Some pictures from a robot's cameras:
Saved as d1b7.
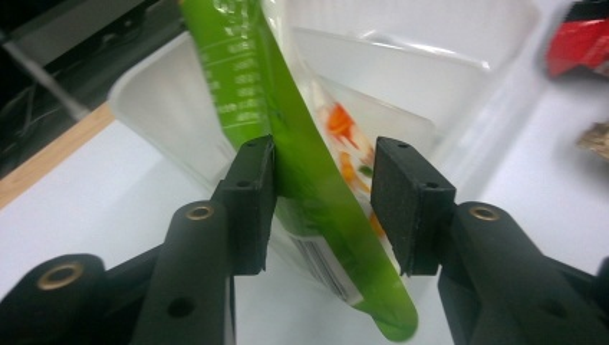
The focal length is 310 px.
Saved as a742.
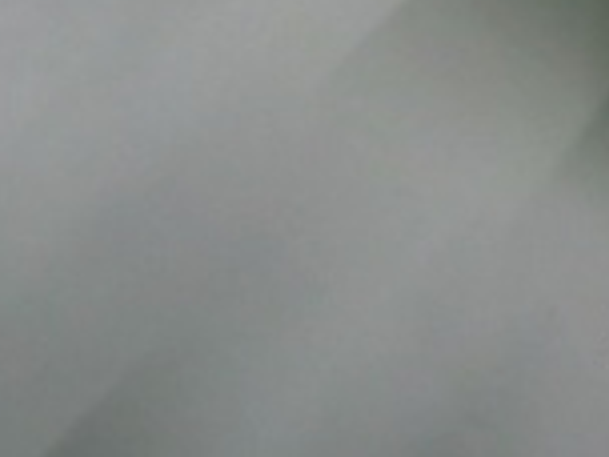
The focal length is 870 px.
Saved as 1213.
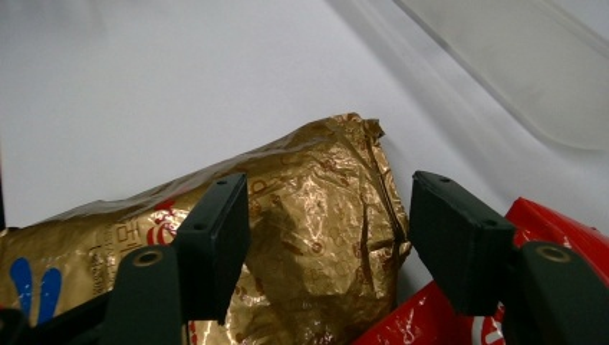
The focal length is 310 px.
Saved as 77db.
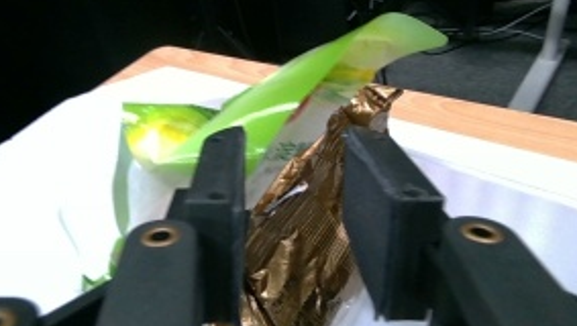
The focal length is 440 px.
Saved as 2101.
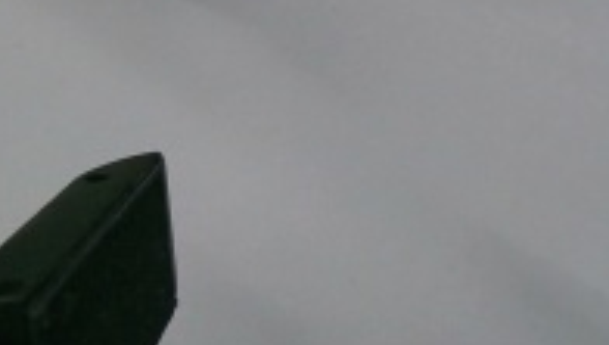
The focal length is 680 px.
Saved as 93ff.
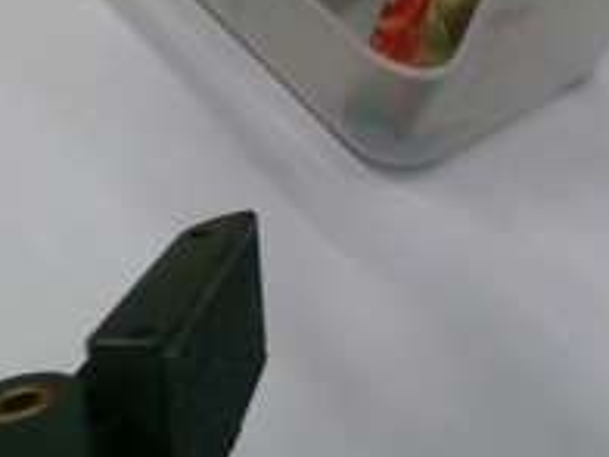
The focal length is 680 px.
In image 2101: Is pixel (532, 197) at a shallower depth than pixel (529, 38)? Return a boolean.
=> True
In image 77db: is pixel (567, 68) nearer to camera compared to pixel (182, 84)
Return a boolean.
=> False
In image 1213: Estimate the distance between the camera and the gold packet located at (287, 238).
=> About 10.4 cm
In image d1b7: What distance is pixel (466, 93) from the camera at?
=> About 24.0 cm
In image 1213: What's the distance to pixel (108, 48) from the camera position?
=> About 20.4 cm
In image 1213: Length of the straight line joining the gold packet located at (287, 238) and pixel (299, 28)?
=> About 13.3 cm
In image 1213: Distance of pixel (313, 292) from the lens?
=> About 9.8 cm
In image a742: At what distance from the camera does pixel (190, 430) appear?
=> About 12.8 cm
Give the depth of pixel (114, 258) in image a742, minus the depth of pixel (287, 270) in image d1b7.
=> -4.3 cm
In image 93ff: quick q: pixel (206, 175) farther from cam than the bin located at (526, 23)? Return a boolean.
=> True
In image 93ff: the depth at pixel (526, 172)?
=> About 23.5 cm
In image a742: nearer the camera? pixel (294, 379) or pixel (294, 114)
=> Pixel (294, 379)
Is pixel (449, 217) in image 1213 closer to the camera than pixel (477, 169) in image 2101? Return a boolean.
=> True
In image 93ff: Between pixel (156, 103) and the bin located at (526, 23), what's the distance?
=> About 12.9 cm
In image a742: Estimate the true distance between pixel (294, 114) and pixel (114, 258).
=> About 4.6 cm
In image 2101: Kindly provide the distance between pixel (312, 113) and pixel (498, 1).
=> About 9.5 cm
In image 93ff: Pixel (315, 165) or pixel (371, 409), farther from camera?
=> Pixel (315, 165)
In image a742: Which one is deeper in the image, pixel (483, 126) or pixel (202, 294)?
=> Pixel (483, 126)
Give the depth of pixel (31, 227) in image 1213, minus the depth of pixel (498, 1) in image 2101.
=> -12.1 cm
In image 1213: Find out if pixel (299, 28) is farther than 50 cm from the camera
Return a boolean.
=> False
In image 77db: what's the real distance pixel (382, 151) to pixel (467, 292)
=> About 3.4 cm
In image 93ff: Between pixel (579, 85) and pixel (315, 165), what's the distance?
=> About 12.2 cm
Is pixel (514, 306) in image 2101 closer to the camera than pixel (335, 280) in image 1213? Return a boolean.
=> False
